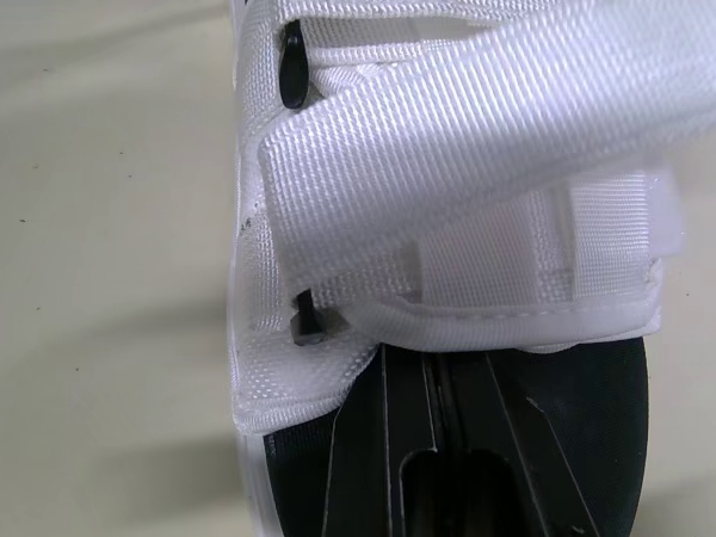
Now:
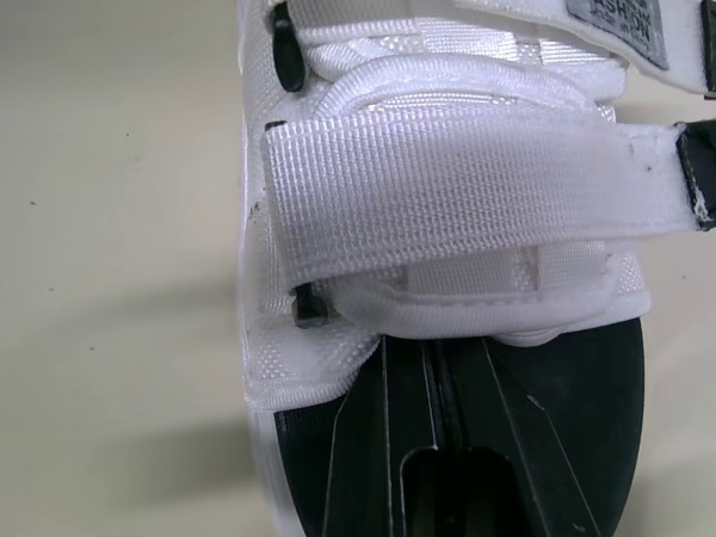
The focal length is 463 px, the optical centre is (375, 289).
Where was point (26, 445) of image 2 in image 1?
[21, 464]
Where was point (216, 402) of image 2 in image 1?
[207, 420]
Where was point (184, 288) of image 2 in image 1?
[177, 307]
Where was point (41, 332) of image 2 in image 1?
[37, 352]
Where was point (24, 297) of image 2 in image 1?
[22, 319]
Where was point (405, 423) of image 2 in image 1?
on the gripper
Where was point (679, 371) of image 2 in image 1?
[675, 384]
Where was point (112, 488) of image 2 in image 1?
[104, 506]
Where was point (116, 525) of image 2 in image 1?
out of view
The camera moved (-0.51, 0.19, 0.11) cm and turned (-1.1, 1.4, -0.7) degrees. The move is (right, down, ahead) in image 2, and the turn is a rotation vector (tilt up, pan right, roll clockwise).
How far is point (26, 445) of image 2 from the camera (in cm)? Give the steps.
Match in image 1: (21, 464)
Lens distortion: small
Without the rotation = (21, 464) rotated by (1.1, -1.4, 0.7) degrees = (3, 453)
Shift in x = 3 - 26 = -23 px
Pixels from centre = 3 - 375 = -372 px
Depth = (focal length × move right - pixels from centre × move ahead) / shift = (463 × (-0.51) - (-372) × 0.11) / (-23) = (-236.13 - (-40.92)) / (-23) = -195.21 / (-23) = 8.5 cm
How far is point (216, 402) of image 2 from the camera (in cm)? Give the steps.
Match in image 1: (207, 420)
Lens distortion: small
Without the rotation = (207, 420) rotated by (1.1, -1.4, 0.7) degrees = (193, 409)
Shift in x = 193 - 216 = -23 px
Pixels from centre = 193 - 375 = -182 px
Depth = (focal length × move right - pixels from centre × move ahead) / shift = (463 × (-0.51) - (-182) × 0.11) / (-23) = (-236.13 - (-20.02)) / (-23) = -216.11 / (-23) = 9.4 cm
